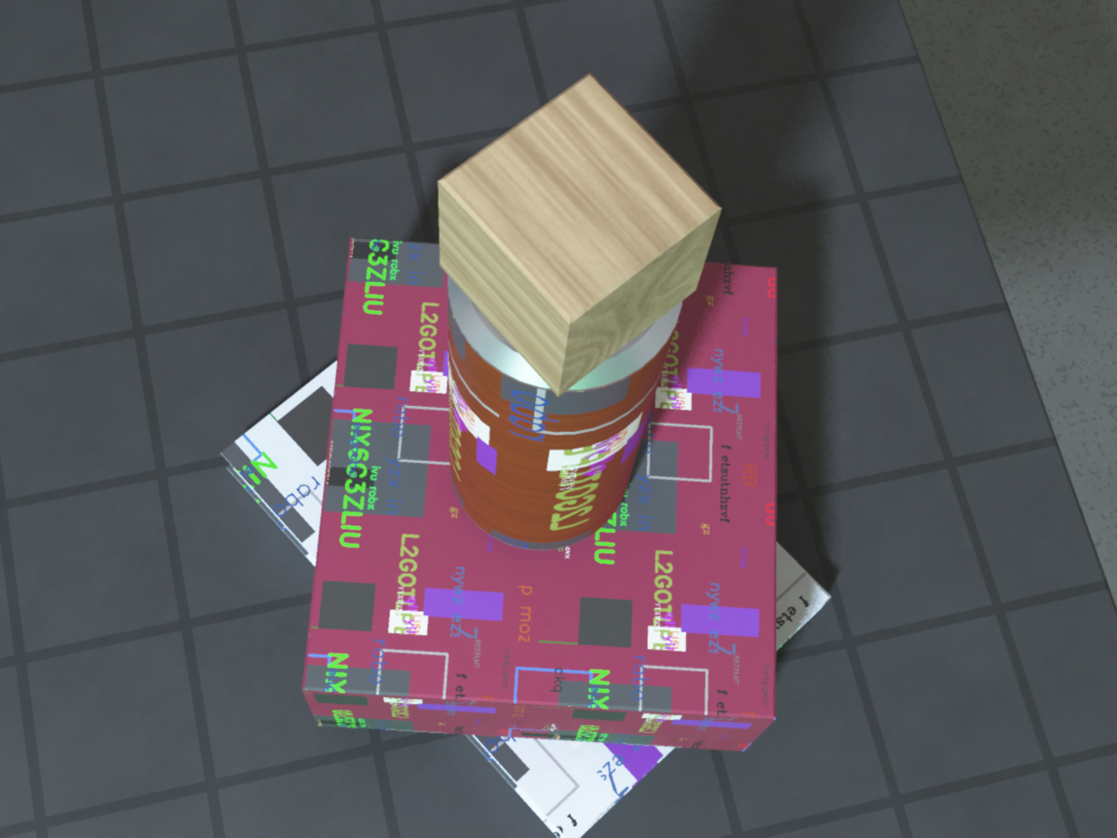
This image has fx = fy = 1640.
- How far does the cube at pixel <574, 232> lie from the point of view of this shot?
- About 12.7 inches.
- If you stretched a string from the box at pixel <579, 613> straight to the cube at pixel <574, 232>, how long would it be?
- About 7.0 inches.
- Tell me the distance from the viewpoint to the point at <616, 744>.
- About 20.4 inches.
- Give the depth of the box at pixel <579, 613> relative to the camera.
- About 18.6 inches.
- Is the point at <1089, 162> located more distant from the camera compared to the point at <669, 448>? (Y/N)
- Y.
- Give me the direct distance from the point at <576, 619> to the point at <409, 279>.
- About 4.7 inches.
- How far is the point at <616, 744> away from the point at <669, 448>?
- About 3.9 inches.
